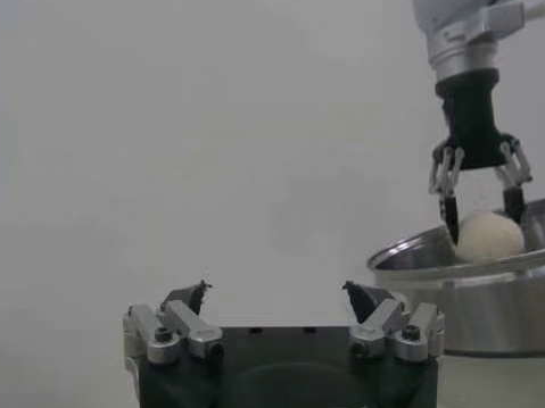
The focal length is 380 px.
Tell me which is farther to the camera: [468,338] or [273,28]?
[273,28]

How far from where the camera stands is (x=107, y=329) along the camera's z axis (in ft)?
1.894

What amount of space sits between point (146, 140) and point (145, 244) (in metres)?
0.159

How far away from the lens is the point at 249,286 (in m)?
0.565

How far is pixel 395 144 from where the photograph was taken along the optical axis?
1.771 feet

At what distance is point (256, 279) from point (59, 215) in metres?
0.323

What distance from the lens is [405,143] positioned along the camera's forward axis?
1.767 ft

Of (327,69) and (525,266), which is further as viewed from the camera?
(327,69)

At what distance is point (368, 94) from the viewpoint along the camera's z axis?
0.537m

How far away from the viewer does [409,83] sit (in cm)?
53.2

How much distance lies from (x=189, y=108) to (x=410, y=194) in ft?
1.132

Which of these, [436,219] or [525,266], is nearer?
[525,266]

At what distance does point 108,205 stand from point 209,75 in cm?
24.9

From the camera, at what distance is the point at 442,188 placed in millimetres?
422

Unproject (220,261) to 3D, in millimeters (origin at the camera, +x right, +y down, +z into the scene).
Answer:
(-80, 88, 565)

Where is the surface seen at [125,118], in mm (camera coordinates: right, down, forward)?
(-222, -128, 554)

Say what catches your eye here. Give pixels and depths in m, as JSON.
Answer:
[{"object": "held baozi", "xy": [489, 236], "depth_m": 0.406}]

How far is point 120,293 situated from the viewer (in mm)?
573
